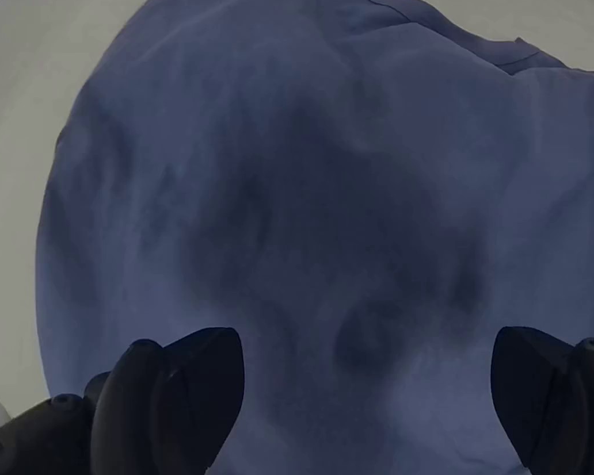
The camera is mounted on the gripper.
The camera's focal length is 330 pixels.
Which is closer: the point at x=449, y=4, the point at x=168, y=304?
Answer:
The point at x=168, y=304
I need the actual distance from the point at x=168, y=304 to the point at x=449, y=4, not the on-screen one.
Answer:
25.9 cm
need distance the point at x=258, y=436 to the point at x=99, y=330
Answer:
9.5 cm
what depth is the point at x=99, y=330 at
Answer:
15.4 cm
What's the depth to the point at x=514, y=268?
Answer:
13.1 cm
